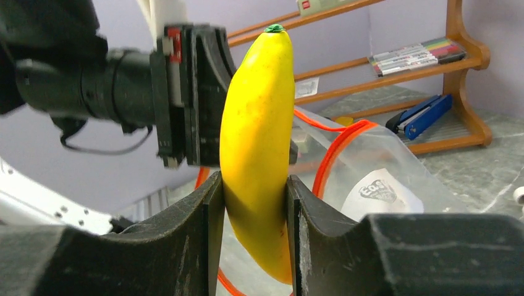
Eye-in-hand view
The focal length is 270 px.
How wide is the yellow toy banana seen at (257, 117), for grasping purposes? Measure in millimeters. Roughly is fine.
31 millimeters
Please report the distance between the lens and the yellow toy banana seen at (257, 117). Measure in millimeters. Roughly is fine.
111 millimeters
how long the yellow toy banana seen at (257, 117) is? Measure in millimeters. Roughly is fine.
109 millimeters
